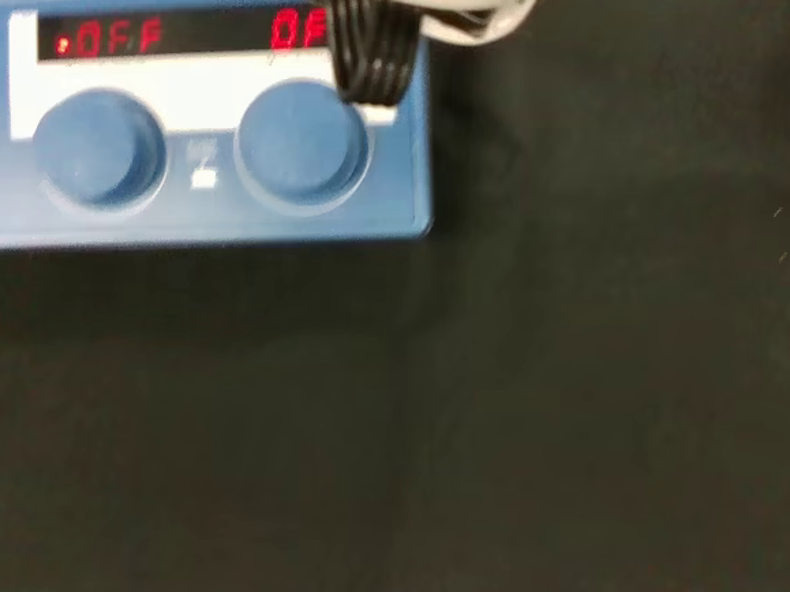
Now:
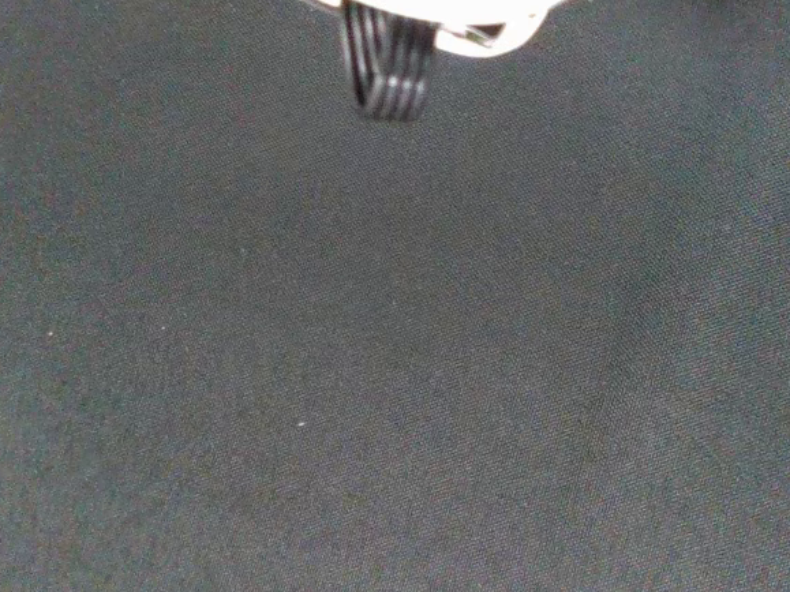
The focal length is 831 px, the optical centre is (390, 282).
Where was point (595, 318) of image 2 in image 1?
out of view
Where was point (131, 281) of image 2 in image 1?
out of view
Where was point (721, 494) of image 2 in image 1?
out of view
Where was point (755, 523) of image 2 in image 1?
out of view
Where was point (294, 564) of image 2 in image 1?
out of view
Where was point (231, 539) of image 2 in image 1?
out of view
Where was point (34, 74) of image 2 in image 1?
out of view
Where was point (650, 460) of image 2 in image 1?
out of view
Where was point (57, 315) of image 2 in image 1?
out of view
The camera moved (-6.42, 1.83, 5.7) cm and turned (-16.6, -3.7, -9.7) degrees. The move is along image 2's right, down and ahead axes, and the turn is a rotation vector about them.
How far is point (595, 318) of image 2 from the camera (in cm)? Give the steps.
Match in image 1: out of view, so can't triangulate
Depth ≈ 20.8 cm
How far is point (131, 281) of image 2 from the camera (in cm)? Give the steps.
Match in image 1: out of view, so can't triangulate
Depth ≈ 22.0 cm
